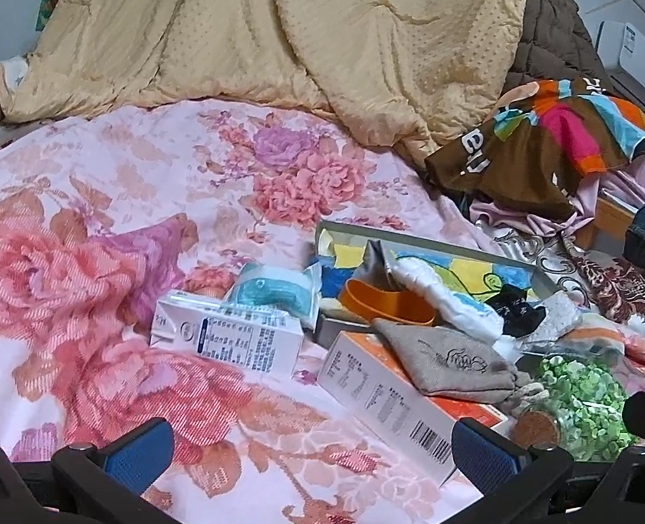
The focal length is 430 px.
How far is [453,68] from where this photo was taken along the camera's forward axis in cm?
96.1

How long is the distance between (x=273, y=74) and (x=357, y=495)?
875 millimetres

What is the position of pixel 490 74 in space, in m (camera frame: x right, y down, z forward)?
(0.399, -0.460, 0.911)

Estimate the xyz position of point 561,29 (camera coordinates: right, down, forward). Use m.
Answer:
(0.631, -0.645, 0.899)

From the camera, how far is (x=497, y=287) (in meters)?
0.597

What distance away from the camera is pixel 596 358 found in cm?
38.0

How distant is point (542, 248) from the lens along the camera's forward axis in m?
0.687

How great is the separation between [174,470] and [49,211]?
23.8cm

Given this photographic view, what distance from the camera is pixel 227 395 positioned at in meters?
0.255

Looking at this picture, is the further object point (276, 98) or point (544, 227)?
point (276, 98)

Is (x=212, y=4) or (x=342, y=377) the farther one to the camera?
(x=212, y=4)

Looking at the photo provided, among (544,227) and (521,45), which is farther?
(521,45)

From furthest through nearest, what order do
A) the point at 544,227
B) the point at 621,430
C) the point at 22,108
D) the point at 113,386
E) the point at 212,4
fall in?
the point at 212,4
the point at 544,227
the point at 22,108
the point at 621,430
the point at 113,386

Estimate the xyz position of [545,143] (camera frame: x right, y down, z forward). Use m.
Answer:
(0.437, -0.246, 0.749)

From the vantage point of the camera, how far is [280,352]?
1.032 ft

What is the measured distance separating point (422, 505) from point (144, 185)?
0.489m

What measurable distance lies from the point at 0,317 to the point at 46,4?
4.294 ft

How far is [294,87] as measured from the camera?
0.891m

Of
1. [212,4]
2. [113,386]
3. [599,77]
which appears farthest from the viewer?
[599,77]

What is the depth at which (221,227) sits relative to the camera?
52.1cm

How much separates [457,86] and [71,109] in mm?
849

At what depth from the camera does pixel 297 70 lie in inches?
36.82

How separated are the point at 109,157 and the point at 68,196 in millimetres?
170
